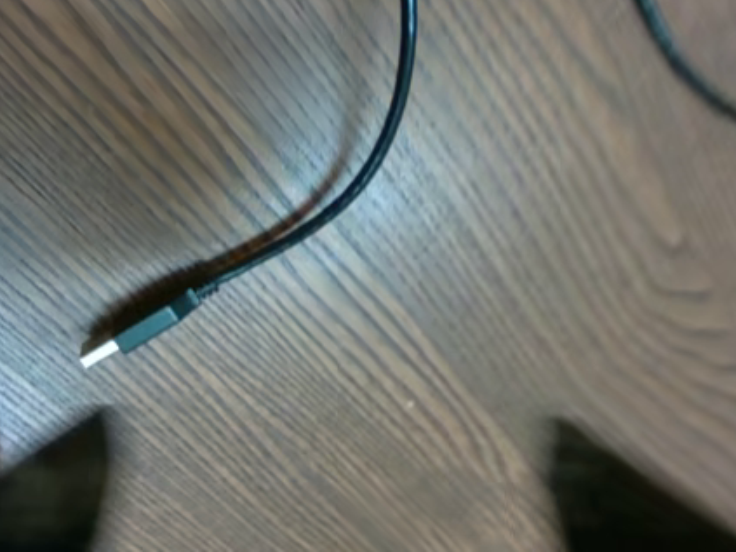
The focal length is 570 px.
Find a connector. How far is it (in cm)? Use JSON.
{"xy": [169, 314], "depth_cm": 18.1}
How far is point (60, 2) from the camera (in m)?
0.160
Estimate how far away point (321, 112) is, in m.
0.191
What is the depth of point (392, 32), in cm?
19.1
